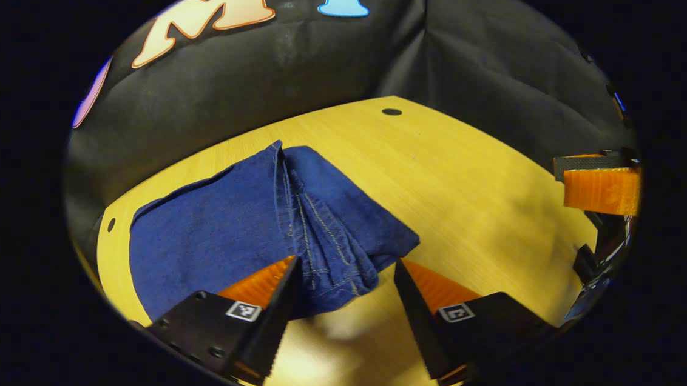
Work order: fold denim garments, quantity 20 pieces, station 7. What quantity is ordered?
20 pieces
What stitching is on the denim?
The denim has lines of lighter stitching along its seams.
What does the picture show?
It shows a robot gripper's view of a blue denim garment on a light wooden table.
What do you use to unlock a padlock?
A key or a combination
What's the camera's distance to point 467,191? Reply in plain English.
Roughly 231 millimeters from the viewpoint.
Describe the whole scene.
A pair of folded blue jeans or similar denim garment lies on a yellowish wooden table. Black gripper jaws with orange pads reach in from the bottom, and another orange and black device is at the right. Behind the table hangs dark material with colorful letters on it.
